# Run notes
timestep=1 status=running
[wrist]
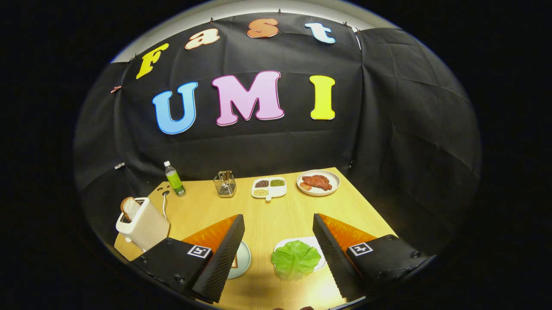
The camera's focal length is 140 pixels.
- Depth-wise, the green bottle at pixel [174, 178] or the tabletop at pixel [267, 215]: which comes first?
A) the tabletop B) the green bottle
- A
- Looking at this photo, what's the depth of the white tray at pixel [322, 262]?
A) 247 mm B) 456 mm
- A
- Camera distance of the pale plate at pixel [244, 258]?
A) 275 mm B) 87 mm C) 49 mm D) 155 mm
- A
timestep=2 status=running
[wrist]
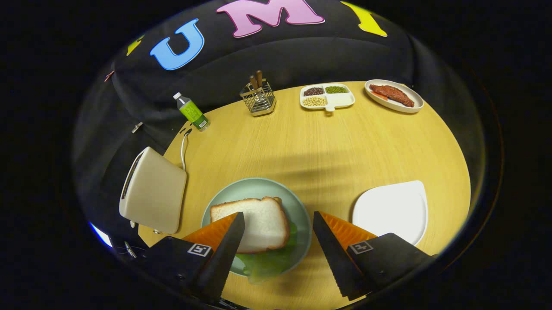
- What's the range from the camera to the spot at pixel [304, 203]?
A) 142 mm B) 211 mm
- B
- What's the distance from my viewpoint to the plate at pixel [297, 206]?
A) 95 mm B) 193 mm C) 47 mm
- B
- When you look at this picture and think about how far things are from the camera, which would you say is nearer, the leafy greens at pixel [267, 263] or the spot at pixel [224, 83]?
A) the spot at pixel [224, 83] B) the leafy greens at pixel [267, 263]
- B
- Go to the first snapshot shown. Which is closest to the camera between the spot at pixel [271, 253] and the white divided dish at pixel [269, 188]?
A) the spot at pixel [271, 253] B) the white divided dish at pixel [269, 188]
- A
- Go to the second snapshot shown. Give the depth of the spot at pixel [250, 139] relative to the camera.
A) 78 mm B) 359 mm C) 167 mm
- B
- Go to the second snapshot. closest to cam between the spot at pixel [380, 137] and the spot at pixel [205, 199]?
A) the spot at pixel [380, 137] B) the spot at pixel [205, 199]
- A
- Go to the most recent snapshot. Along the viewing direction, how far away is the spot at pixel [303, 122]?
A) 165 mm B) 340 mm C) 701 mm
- B
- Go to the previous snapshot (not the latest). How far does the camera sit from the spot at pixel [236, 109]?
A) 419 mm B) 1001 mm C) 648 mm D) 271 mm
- C
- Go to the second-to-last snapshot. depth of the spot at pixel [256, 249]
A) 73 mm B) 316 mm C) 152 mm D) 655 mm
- B
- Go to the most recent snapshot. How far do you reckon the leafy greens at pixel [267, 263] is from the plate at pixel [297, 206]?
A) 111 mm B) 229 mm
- A
